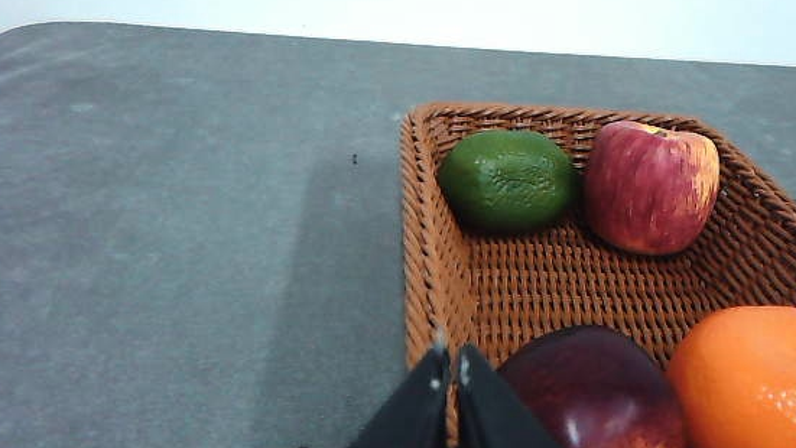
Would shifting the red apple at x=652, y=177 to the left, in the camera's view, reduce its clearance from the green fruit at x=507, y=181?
yes

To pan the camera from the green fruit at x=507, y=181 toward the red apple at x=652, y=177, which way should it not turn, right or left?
left

